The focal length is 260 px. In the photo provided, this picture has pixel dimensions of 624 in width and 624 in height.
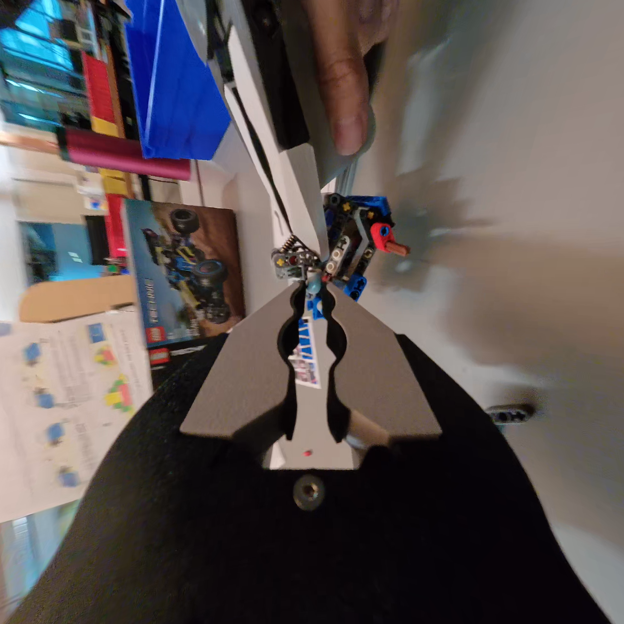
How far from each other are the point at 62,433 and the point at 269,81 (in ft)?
1.882

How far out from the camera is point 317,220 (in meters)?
0.135

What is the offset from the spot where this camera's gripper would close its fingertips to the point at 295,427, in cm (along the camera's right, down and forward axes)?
(-2.1, 15.9, 17.6)

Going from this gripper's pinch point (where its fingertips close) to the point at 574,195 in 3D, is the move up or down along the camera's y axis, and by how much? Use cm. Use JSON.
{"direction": "up", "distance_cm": 3.6}

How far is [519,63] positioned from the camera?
0.400ft

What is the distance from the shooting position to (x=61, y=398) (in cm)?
41.8

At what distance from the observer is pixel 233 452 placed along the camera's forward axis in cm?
6.0

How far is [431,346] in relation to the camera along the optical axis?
17.4 cm

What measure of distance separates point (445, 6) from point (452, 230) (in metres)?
0.120

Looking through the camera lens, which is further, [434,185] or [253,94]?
[434,185]

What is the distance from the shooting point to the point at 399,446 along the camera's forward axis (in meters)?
0.062

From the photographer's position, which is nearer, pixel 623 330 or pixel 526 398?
pixel 623 330

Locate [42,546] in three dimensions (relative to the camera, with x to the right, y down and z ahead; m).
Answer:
(-4.536, 3.941, 4.400)

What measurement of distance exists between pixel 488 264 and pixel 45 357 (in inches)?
23.37

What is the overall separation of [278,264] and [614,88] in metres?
0.156

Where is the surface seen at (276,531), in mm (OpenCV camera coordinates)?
(-6, 38, 45)

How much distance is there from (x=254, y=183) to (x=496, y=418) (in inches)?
13.90

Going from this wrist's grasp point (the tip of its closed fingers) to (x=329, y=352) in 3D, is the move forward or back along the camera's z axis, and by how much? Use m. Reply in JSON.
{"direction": "forward", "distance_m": 0.110}

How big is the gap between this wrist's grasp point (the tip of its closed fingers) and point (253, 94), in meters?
0.090

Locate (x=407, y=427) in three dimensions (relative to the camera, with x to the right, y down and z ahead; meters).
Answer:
(0.024, 0.029, 0.066)

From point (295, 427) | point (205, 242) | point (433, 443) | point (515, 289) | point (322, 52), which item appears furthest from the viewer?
point (205, 242)

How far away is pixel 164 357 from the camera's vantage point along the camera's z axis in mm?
357

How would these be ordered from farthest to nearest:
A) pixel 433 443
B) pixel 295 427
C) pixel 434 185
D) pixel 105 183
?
1. pixel 105 183
2. pixel 295 427
3. pixel 434 185
4. pixel 433 443

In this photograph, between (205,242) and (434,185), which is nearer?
(434,185)

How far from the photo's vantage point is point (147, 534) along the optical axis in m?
0.044

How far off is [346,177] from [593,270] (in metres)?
0.163

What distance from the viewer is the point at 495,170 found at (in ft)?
0.442
